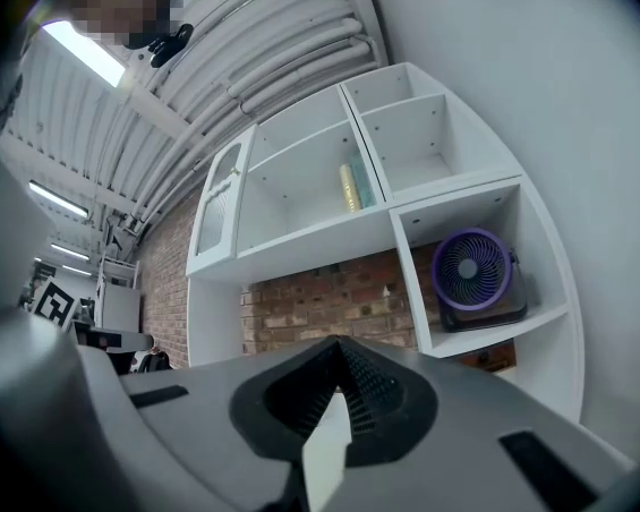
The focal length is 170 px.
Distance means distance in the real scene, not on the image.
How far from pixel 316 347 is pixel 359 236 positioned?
34.8 cm

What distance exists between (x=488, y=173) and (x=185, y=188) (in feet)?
8.673

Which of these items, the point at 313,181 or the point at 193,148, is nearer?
the point at 313,181

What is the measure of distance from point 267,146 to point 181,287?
1.360 m

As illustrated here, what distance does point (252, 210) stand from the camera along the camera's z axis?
1.844 ft

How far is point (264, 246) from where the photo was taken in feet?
1.383

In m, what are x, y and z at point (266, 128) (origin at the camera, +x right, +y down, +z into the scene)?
(-0.266, -0.603, 0.697)

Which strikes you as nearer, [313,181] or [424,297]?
[424,297]

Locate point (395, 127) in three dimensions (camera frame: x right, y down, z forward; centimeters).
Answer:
(22.8, -40.6, 42.8)

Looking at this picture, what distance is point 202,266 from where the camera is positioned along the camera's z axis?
52.1cm

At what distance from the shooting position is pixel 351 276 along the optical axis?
630mm

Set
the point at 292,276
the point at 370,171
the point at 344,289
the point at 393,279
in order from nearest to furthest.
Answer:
the point at 370,171 < the point at 393,279 < the point at 344,289 < the point at 292,276

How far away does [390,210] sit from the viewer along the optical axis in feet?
0.972

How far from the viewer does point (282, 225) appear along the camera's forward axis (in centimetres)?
70.1

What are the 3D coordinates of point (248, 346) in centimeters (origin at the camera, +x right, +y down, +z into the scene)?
(-36.0, 44.3, 77.3)

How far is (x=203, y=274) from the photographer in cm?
56.8

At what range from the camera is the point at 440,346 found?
0.707 ft

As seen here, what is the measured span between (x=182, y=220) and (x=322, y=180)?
1864 mm

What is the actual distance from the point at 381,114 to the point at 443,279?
1.572 feet

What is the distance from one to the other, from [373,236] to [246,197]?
434mm

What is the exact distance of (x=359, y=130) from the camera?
38.9 cm

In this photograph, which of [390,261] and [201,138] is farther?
[201,138]

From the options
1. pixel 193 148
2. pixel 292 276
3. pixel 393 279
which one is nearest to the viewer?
pixel 393 279
